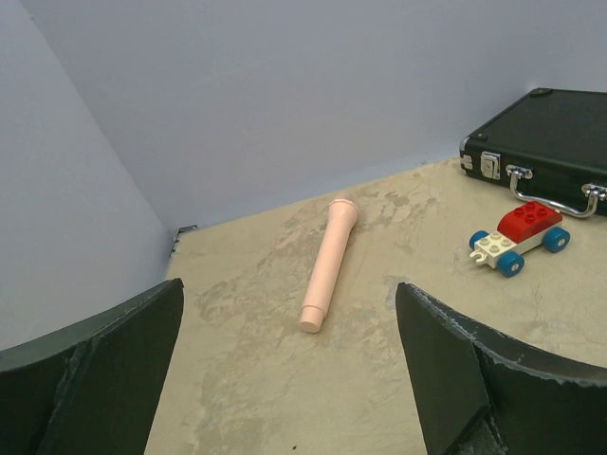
Comparing the surface at (373, 48) with the surface at (98, 408), the nearer to the camera is the surface at (98, 408).
The distance of the surface at (358, 343) from the surface at (105, 35) is about 560 mm.
The distance from the camera to the surface at (548, 337) comes out to 349 mm.
The surface at (485, 175) has a depth from the camera of 543 mm.
From the surface at (373, 48) to the surface at (584, 222) it is 379 mm.
The straight-line distance between the surface at (548, 337) and the surface at (485, 175) is 269 mm.
The distance from the camera to the surface at (105, 35) is 540 mm.
